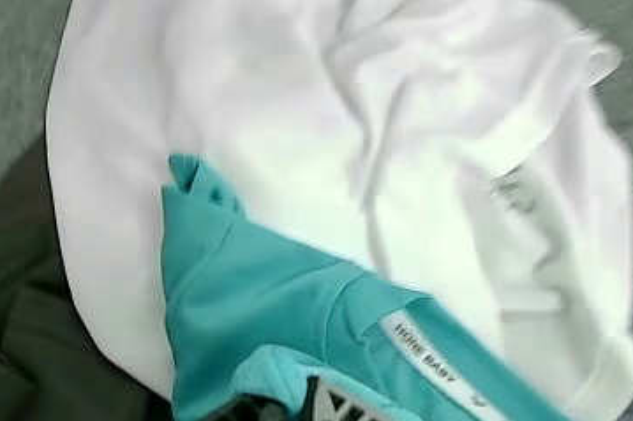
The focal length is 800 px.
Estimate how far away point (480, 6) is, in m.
0.336
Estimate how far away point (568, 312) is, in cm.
29.4
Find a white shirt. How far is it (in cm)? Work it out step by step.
Position in the image: (395, 111)
Opposite edges: (47, 114), (630, 164)
Size in pixels = √((630 - 47)² + (164 - 114)²) = 585 px
Physical size ≈ 23.6 cm
Distance from the camera = focal length · physical size / size in pixels = 800 · 23.6 / 585 = 32.3 cm
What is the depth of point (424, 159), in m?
0.313
